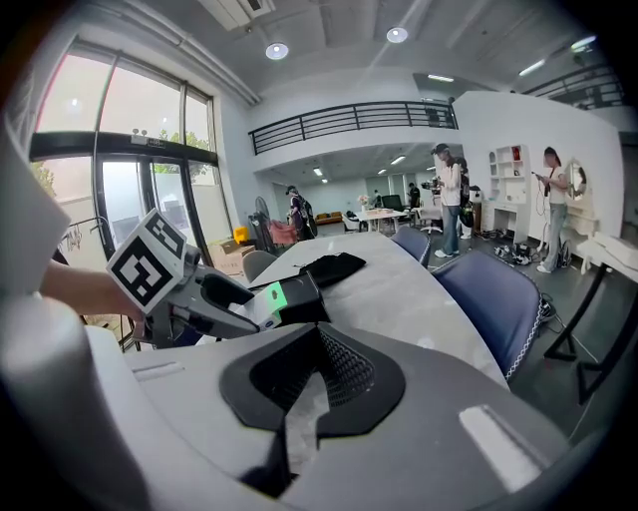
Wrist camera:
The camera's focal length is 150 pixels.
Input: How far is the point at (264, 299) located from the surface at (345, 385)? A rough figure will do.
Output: 0.2 meters
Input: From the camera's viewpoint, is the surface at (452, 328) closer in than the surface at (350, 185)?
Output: yes
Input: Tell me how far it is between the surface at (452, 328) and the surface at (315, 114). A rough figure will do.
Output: 4.7 meters
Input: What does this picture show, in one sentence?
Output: It shows a gripper's view of a long pale table in a spacious indoor room, with another marker-covered gripper at the left and people standing further back.
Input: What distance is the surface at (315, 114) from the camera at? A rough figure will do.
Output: 3.1 meters
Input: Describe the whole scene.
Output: A wide fisheye view shows a bright, white-walled room with tall glass doors on the left and a railed upper level. A long light-coloured table with blue chairs stands in the middle, and a hand-held gripper with black-and-white square markers is at the left, by a small item with a bright green patch. Several people are standing in the background near shelves and other furniture.
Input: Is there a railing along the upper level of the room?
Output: Yes, a black one.
